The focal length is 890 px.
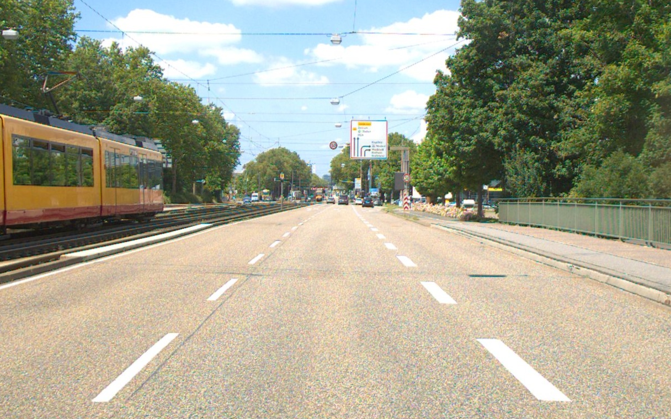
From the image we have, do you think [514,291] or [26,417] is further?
[514,291]

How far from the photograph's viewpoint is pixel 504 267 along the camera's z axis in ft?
60.7

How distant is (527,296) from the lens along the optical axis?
1346 cm

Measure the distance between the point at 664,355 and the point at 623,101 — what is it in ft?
95.2

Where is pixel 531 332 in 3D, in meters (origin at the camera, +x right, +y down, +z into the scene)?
(2.20, 1.32, 10.06)

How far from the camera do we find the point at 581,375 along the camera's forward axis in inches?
301

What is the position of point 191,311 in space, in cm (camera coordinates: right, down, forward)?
(-183, 124, 1133)

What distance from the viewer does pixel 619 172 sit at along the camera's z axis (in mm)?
33349

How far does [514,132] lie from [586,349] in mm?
35203

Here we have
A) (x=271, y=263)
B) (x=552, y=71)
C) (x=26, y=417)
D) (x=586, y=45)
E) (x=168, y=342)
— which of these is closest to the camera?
(x=26, y=417)

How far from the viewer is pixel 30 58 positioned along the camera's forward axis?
187 feet

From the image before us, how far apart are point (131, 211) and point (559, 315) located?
29094mm

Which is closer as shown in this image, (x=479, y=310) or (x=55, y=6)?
(x=479, y=310)

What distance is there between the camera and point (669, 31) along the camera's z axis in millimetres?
33467

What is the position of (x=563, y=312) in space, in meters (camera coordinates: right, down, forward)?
(2.97, 1.28, 11.62)

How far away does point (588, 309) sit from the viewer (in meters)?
11.9

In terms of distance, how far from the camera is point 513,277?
53.7ft

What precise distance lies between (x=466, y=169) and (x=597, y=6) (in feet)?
74.1

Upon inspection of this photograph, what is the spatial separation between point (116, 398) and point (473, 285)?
365 inches

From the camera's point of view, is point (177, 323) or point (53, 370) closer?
point (53, 370)

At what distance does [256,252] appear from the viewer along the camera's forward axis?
22187mm

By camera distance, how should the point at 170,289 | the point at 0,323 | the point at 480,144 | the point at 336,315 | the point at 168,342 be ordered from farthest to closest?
the point at 480,144, the point at 170,289, the point at 336,315, the point at 0,323, the point at 168,342

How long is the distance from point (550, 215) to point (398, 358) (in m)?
27.4
